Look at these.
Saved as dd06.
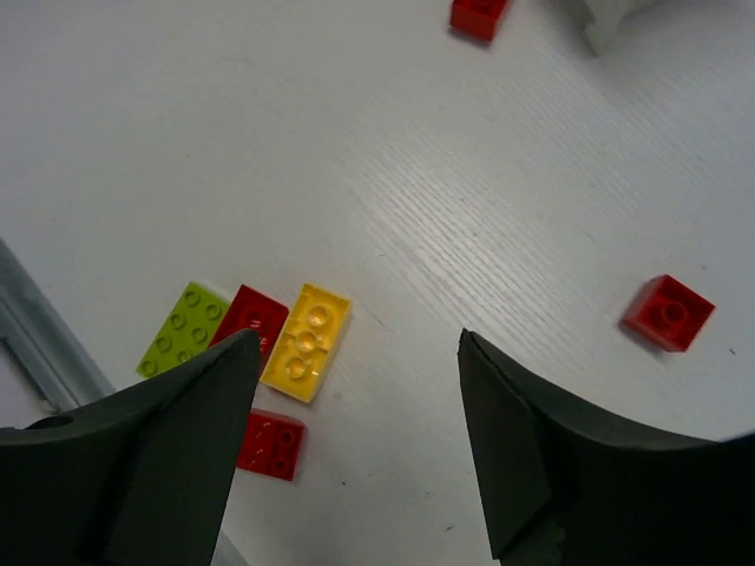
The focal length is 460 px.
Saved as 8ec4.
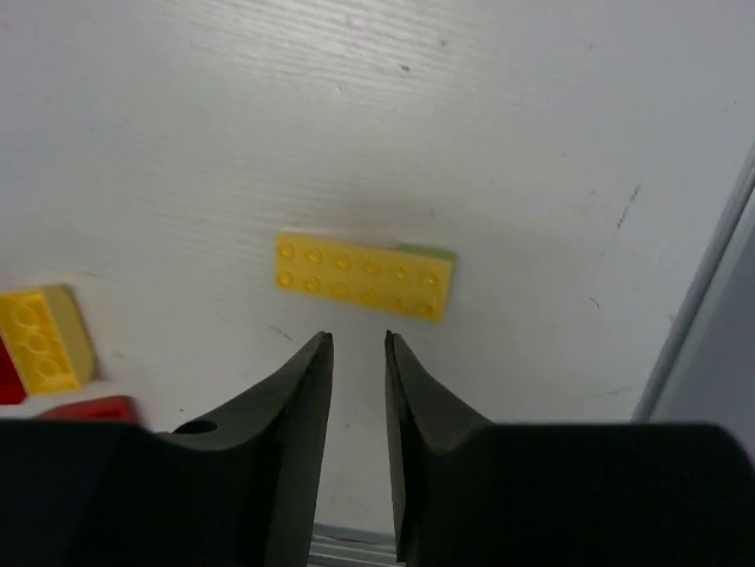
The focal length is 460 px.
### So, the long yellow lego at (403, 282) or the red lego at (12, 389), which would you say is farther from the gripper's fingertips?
red lego

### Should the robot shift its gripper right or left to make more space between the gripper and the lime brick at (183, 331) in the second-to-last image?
right

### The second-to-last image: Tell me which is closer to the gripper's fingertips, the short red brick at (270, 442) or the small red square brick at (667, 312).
short red brick

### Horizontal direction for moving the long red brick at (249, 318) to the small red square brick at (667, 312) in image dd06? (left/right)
right

